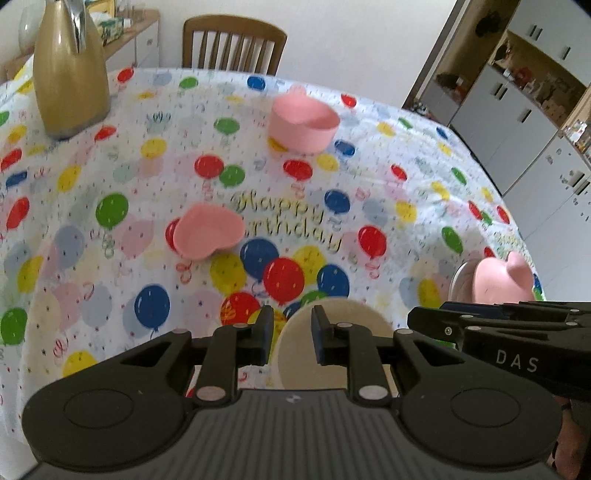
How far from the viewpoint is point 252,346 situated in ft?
0.307

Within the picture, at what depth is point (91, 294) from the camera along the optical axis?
0.228 m

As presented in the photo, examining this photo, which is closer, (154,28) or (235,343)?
(235,343)

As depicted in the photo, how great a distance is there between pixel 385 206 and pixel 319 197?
105mm

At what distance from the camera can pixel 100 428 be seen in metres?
0.038

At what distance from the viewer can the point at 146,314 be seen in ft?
0.772

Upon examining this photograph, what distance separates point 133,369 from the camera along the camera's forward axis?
62 mm

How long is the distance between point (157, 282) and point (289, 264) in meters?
0.144

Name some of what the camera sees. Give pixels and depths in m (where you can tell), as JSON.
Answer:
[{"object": "glossy plastic cloth", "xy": [351, 229], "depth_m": 0.359}, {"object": "shallow pink heart dish", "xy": [209, 235], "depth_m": 0.281}, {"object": "deep pink bowl", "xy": [303, 126]}]

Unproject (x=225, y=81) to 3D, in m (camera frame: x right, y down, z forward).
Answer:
(-0.140, -0.345, 0.494)

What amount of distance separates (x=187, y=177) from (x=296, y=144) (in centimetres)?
16.6

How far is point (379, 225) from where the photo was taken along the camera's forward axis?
14.81 inches

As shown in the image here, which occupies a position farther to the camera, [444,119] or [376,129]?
[444,119]

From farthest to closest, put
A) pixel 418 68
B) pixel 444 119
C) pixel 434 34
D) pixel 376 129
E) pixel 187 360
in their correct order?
pixel 444 119 → pixel 418 68 → pixel 434 34 → pixel 376 129 → pixel 187 360

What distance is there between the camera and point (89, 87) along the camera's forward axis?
0.302 metres

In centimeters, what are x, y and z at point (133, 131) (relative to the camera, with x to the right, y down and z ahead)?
(-25.2, -18.1, 35.8)

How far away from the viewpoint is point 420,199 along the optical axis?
435 mm

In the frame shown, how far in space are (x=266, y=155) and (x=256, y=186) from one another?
7.1 cm
